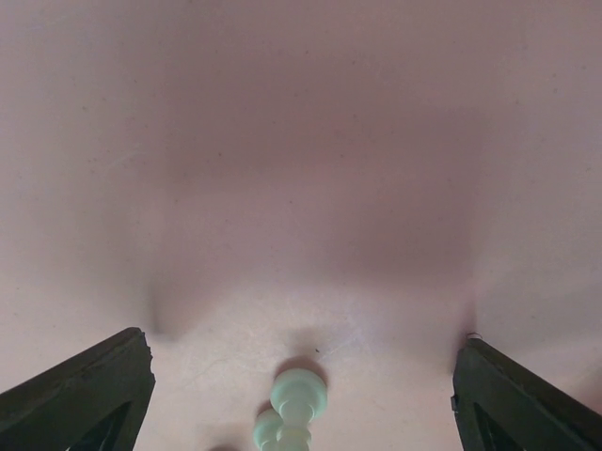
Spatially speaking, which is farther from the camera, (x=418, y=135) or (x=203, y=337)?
(x=203, y=337)

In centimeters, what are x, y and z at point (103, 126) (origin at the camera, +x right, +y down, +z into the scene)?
(-4.5, -2.2, 8.3)

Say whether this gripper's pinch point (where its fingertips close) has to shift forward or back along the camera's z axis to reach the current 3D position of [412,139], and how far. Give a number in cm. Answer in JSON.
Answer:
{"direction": "back", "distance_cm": 1.7}

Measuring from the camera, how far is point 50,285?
3.91 inches

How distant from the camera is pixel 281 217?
0.09m

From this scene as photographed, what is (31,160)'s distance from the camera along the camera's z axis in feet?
0.28

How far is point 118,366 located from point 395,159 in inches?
3.01

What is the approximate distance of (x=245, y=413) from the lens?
0.11 m

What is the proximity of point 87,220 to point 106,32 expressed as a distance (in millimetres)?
44

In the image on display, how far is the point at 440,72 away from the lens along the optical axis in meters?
0.07

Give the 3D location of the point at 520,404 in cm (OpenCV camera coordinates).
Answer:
(4.2, 3.4, 7.0)

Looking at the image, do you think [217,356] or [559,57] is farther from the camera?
[217,356]

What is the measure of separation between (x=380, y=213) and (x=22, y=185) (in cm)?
8.7

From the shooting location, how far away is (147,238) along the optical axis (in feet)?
0.30

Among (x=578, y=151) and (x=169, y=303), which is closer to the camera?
(x=578, y=151)

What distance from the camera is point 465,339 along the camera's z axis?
9.4cm

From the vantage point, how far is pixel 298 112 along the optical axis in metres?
0.08

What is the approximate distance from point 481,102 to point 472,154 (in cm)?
1.1

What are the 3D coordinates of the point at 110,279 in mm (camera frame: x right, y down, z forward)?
(-51, 15, 97)

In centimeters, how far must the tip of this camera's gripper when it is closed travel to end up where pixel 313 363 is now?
0.8

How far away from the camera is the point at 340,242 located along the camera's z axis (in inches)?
3.46

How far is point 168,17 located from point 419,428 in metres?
0.12

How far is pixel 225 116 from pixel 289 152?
16 mm

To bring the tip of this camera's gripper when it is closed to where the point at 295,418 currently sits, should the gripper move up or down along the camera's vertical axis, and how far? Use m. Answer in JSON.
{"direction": "down", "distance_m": 0.017}

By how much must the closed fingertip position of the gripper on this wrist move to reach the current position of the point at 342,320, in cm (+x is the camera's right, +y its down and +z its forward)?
(1.0, -0.9, 0.0)
